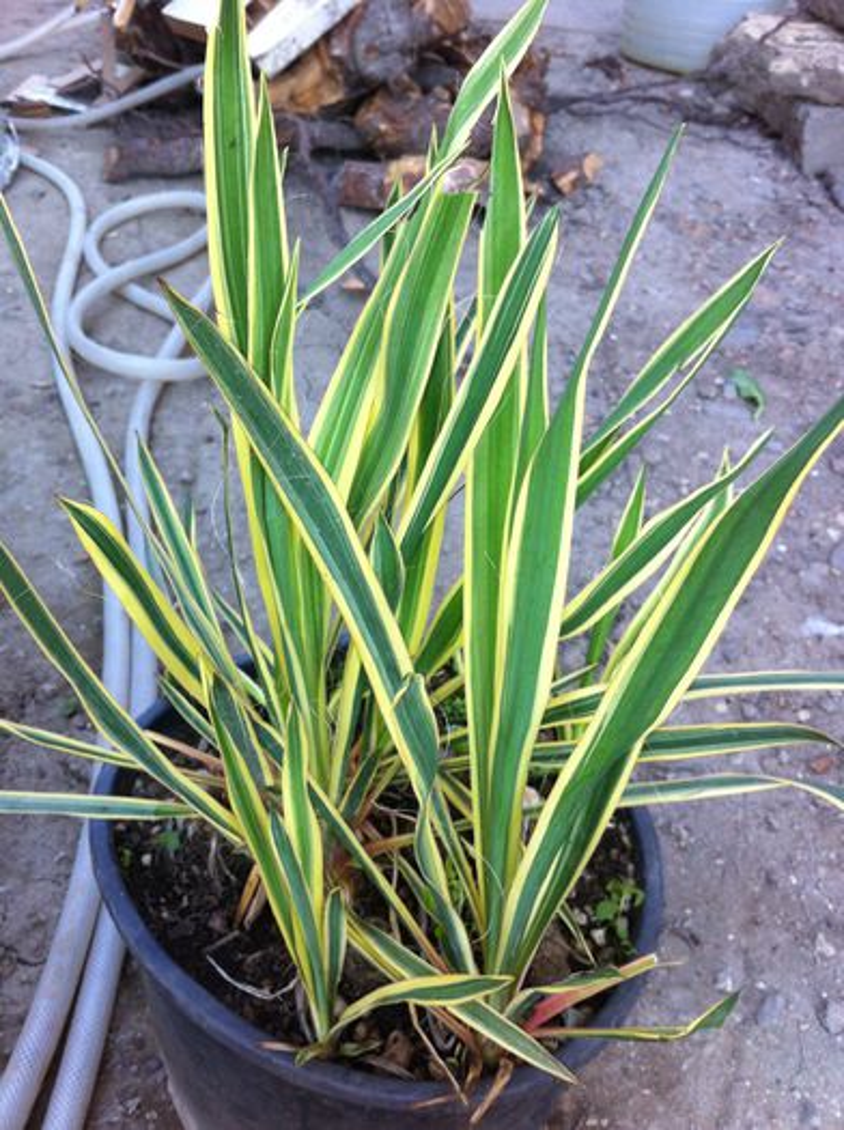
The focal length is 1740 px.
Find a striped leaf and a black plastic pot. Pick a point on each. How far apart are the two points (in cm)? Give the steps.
Striped leaf: pixel (481, 379), depth ≈ 83.3 cm
Black plastic pot: pixel (319, 1092), depth ≈ 88.9 cm
Difference across the image ≈ 36.7 cm
Depth difference = 88.9 - 83.3 = 5.6 cm
Distance = √(difference across the image² + depth difference²) = √(36.7² + 5.6²) = 37.1 cm
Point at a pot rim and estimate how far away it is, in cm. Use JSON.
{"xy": [330, 1070], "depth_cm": 88.3}
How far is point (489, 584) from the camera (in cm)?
84.1
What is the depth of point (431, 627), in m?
0.951
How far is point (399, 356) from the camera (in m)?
0.858
